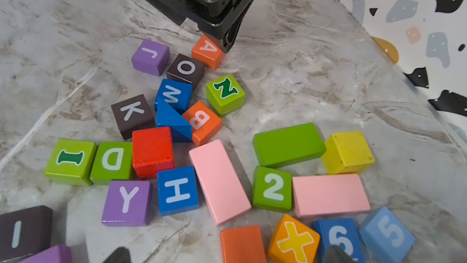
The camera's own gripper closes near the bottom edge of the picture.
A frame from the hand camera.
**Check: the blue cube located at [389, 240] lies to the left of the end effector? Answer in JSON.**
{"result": false}

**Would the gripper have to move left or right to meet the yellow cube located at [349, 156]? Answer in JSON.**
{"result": "right"}

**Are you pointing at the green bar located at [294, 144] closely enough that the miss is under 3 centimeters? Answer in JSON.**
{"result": false}

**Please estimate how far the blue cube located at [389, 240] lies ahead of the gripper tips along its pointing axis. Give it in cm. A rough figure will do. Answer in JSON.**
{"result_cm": 6}

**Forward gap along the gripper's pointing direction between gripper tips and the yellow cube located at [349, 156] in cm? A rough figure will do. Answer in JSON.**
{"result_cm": 10}

